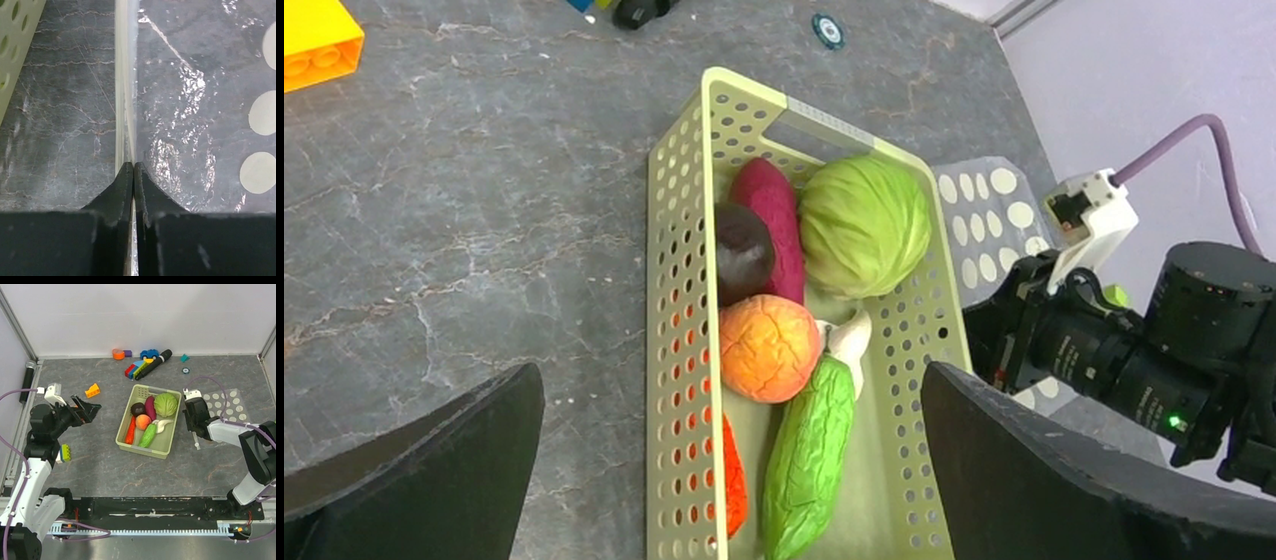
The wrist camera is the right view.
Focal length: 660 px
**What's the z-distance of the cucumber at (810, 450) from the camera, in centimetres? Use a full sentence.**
The cucumber at (810, 450) sits 38.4 centimetres from the camera.

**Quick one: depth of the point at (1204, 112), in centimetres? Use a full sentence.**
The estimated depth of the point at (1204, 112) from the camera is 77.9 centimetres.

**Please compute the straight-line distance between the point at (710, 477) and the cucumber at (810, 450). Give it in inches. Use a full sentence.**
The direct distance between the point at (710, 477) and the cucumber at (810, 450) works out to 4.0 inches.

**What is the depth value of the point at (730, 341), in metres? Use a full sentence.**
The z-distance from the camera to the point at (730, 341) is 0.381 metres.

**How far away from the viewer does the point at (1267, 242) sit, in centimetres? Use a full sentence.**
Relative to the camera, the point at (1267, 242) sits at a depth of 74.0 centimetres.

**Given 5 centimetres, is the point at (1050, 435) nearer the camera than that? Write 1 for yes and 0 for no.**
0

